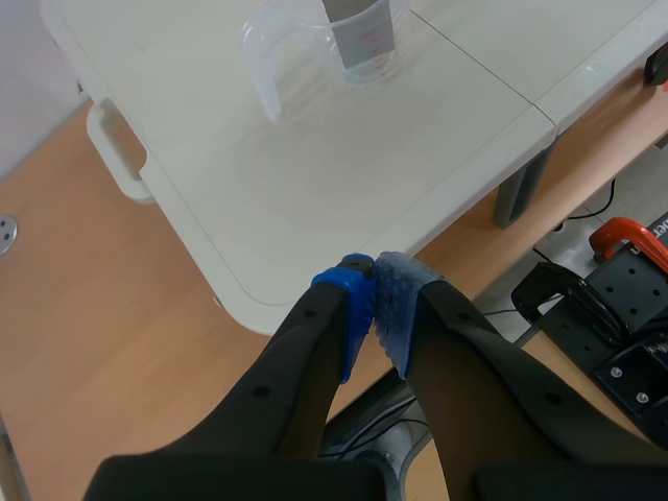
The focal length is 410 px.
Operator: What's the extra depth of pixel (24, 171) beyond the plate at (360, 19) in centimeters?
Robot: roughly 49.2 cm
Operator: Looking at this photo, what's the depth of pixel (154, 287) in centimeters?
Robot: roughly 60.5 cm
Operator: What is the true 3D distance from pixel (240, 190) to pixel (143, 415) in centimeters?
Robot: roughly 39.9 cm
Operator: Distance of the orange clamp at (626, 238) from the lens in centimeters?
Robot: roughly 43.6 cm
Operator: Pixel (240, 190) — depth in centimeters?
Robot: roughly 34.0 cm
